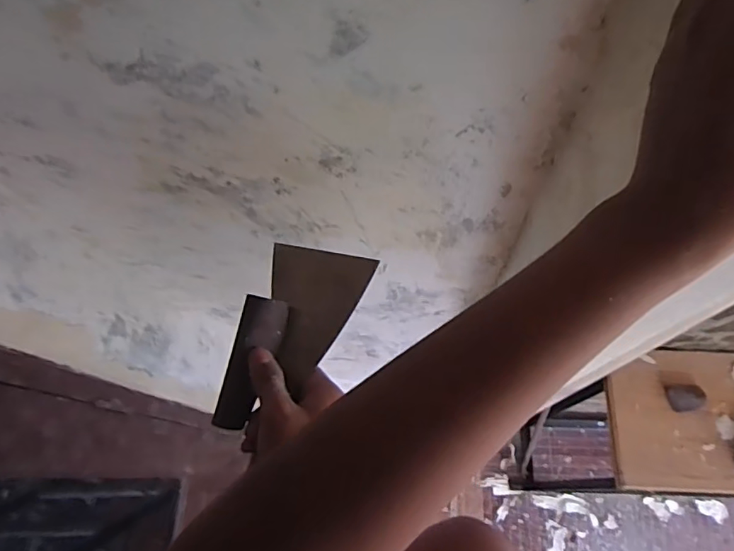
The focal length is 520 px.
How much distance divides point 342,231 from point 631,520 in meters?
2.098

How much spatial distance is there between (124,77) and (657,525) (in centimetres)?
250.7

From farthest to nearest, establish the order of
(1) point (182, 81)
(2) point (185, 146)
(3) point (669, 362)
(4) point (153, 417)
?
(3) point (669, 362) → (4) point (153, 417) → (2) point (185, 146) → (1) point (182, 81)

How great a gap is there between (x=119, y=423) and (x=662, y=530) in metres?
2.206

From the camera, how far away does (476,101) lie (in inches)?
19.04

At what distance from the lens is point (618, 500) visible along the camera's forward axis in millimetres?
2159

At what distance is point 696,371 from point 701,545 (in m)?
1.429

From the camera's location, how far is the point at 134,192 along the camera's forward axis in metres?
0.681

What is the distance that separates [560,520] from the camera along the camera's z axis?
2150 mm

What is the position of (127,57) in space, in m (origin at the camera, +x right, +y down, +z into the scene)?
(-0.203, -0.186, 0.447)

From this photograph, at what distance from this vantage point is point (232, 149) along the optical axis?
0.572 meters

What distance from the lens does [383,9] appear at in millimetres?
391

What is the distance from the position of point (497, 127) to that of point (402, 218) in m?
0.218

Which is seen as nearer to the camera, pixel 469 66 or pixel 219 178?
pixel 469 66

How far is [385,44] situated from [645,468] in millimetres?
1079

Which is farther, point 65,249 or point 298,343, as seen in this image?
point 65,249

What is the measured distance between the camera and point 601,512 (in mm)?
2152

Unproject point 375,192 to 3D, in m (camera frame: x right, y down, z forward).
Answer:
(0.011, -0.103, 0.643)

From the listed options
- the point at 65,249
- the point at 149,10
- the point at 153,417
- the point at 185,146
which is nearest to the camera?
the point at 149,10

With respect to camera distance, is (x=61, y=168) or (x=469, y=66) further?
(x=61, y=168)

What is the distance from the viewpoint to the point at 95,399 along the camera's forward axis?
84.2cm

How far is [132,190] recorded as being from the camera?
677 mm

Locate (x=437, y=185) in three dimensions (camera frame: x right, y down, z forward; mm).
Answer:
(85, -108, 619)
